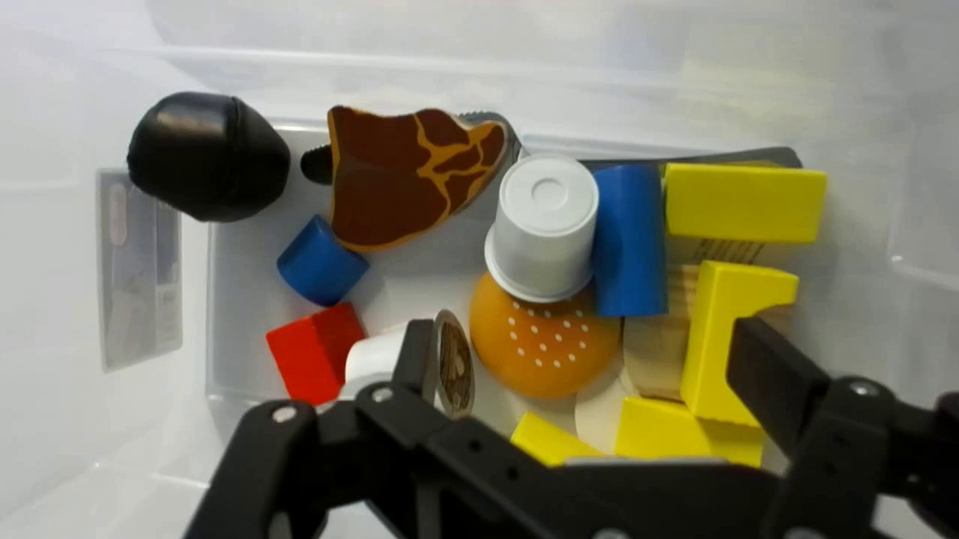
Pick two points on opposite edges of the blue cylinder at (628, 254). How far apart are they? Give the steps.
Actual size ≈ 6.0 cm
Opposite edges: (624, 165), (631, 315)
Size in pixels = √((631 − 624)² + (315 − 165)²) = 150 px
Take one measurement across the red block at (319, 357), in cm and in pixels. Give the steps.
Actual size ≈ 3.4 cm
Opposite edges: (281, 373), (352, 345)
Size in pixels = √((352 − 281)² + (373 − 345)²) = 76 px
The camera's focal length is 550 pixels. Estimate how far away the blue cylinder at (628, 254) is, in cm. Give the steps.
Depth = focal length × actual size / size in pixels = 550 × 6.0 / 150 = 22.0 cm
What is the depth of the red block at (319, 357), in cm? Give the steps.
Depth = focal length × actual size / size in pixels = 550 × 3.4 / 76 = 24.6 cm
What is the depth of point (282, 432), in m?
0.102
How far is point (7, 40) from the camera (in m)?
0.291
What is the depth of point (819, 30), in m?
0.232
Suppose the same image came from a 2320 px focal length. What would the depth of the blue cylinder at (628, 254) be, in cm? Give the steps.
Depth = focal length × actual size / size in pixels = 2320 × 6.0 / 150 = 92.8 cm
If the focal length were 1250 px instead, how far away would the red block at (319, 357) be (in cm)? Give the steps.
Depth = focal length × actual size / size in pixels = 1250 × 3.4 / 76 = 55.9 cm
